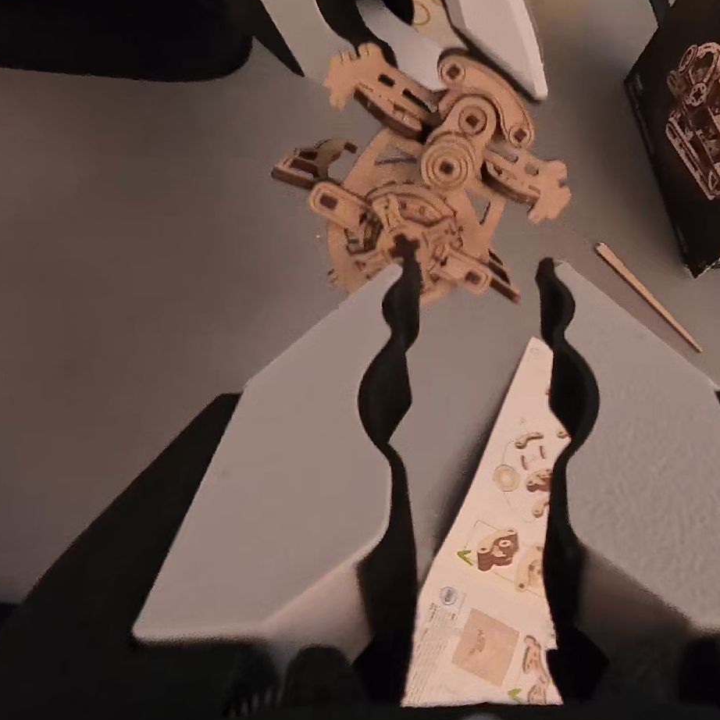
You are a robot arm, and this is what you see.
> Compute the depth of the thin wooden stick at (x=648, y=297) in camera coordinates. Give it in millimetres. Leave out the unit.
409
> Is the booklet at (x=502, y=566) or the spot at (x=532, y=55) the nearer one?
spot at (x=532, y=55)
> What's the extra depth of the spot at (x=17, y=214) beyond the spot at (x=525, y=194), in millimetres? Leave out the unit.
204
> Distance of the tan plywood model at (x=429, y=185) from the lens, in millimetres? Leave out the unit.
166
